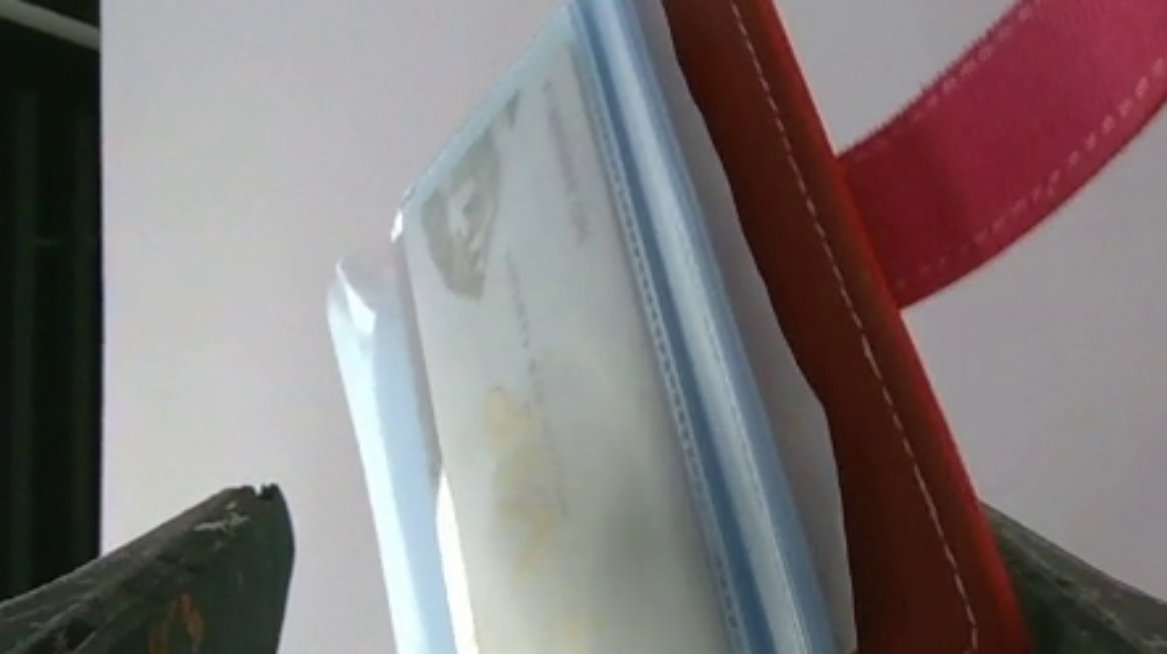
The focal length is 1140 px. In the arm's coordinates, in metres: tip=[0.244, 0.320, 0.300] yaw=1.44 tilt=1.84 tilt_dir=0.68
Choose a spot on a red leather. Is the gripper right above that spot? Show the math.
Red leather: pixel (1068, 74)
Where the gripper would land: (593, 508)
Error right in the picture ≈ -0.006 m (as if seen from straight overhead; perspective puts the point's pixel right of the landing spot)
Error up in the picture ≈ -0.053 m (as if seen from straight overhead; perspective puts the point's pixel above the landing spot)
Picture right, in the arm's axes = (cos(yaw), sin(yaw)) = (cos(1.44), sin(1.44)) = (0.130, 0.991)
Picture up, in the arm's axes = (-sin(yaw), cos(yaw)) = (-0.991, 0.130)
Move = error right * picture right + error up * picture up = -0.006 * (0.130, 0.991) + (-0.053) * (-0.991, 0.130) = (0.052, -0.013) m
Target = tip + move = (0.244, 0.320) + (0.052, -0.013) = (0.296, 0.307) m
Distance to move = sqrt(0.052^2 + (-0.013)^2) = 0.054 m
Lined up (within 0.02 m)? 0.054 >= 0.02, so no
